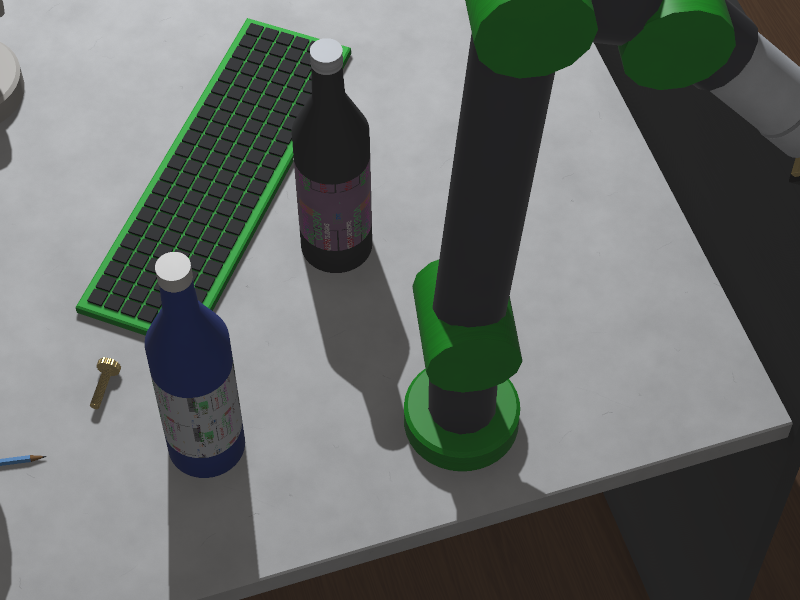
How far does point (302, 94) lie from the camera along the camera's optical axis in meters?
1.94

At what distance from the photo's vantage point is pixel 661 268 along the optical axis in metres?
1.82

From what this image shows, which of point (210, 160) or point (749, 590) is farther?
point (749, 590)

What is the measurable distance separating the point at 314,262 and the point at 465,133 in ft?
1.70

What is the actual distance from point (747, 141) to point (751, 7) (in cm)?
145.2

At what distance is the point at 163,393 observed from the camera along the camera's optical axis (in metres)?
1.57

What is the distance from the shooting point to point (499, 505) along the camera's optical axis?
1668mm

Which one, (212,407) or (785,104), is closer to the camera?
(785,104)

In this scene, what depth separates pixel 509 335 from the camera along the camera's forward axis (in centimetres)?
153.1

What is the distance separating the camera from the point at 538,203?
6.146 ft

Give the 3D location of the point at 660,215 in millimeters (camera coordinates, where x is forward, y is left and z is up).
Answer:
(1864, -280, 91)

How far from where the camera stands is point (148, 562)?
1.63m

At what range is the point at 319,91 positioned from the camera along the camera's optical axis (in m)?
1.62

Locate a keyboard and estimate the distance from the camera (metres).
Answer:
[211, 178], 1.872 metres

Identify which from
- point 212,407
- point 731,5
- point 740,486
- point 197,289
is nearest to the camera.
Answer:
point 731,5

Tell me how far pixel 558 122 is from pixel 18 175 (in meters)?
0.60

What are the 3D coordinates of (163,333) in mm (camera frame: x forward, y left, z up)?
(1514, 206, -29)

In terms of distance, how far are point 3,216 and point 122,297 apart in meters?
0.18
